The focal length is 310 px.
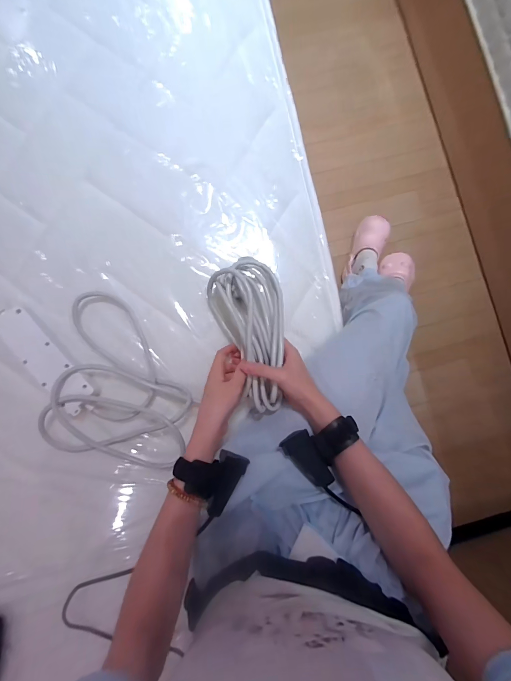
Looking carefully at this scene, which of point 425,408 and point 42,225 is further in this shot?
point 425,408

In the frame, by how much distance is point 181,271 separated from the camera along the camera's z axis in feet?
1.648

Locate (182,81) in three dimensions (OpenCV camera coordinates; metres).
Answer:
(-0.126, -0.448, 0.538)

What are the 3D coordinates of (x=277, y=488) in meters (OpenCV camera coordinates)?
(0.029, 0.195, 0.410)

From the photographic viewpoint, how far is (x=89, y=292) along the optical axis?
483mm

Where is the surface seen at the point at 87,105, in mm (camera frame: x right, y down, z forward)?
(-287, -401, 531)

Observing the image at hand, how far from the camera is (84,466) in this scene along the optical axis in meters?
0.493

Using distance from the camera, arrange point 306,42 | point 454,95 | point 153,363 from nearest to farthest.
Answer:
point 153,363 → point 454,95 → point 306,42

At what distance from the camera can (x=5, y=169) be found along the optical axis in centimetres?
50.9

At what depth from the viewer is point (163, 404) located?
486 millimetres

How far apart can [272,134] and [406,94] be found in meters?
0.850

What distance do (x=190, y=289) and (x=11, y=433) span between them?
357mm

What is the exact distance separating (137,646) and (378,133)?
4.708 feet

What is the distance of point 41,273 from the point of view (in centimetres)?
47.8

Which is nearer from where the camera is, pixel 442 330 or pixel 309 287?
pixel 309 287

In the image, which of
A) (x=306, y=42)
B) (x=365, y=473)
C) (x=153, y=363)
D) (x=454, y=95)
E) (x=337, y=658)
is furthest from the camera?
(x=306, y=42)

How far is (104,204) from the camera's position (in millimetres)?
511

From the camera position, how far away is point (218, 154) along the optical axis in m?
0.525

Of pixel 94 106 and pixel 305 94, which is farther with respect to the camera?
pixel 305 94

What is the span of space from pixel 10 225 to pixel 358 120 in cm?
117.8

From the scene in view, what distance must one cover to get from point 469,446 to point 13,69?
148.0cm

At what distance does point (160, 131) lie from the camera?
1.718 ft

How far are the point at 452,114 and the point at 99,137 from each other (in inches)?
41.55
